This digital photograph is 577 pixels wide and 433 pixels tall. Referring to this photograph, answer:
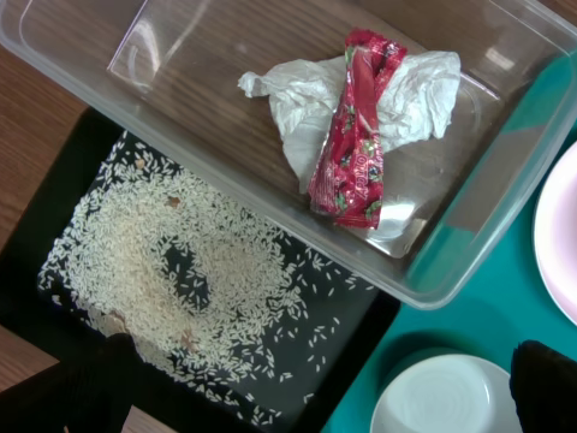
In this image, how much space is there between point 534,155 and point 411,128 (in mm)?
83

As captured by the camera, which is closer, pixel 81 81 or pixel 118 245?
pixel 81 81

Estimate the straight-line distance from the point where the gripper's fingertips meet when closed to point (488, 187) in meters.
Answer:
0.205

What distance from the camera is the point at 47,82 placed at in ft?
1.109

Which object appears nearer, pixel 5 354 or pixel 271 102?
pixel 271 102

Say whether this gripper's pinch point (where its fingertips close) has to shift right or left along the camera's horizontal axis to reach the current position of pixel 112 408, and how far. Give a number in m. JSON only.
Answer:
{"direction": "left", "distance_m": 0.047}

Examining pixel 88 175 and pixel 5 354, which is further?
pixel 5 354

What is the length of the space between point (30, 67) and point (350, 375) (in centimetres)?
36.1

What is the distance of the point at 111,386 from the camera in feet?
0.288

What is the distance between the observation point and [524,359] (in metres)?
0.085

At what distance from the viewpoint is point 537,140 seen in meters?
0.215

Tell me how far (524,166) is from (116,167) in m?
0.299

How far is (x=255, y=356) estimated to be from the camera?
0.328 m

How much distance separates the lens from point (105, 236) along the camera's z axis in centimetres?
33.3

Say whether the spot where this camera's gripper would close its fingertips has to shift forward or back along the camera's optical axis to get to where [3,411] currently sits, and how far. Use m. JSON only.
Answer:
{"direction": "back", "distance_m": 0.032}

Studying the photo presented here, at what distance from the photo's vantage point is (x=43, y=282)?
0.340 metres

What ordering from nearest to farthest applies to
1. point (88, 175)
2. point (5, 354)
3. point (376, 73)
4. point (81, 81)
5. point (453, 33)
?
1. point (81, 81)
2. point (376, 73)
3. point (453, 33)
4. point (88, 175)
5. point (5, 354)

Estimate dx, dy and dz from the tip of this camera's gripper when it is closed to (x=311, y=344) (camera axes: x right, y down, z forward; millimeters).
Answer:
(11, 72, 229)

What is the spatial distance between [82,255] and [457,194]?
0.309 m

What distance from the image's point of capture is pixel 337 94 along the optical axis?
0.261 m

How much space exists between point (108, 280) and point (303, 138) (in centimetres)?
20.0

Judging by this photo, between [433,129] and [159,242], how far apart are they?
0.232 meters

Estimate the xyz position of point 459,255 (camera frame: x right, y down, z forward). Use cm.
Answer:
(10.4, 2.4, 22.7)

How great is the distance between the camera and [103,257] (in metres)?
0.335

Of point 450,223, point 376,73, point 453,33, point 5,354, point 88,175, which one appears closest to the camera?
point 376,73

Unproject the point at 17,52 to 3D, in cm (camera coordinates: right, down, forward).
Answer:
(-15.5, -9.4, 23.9)

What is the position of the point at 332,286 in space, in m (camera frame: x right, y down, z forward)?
(0.037, 0.058, 0.320)
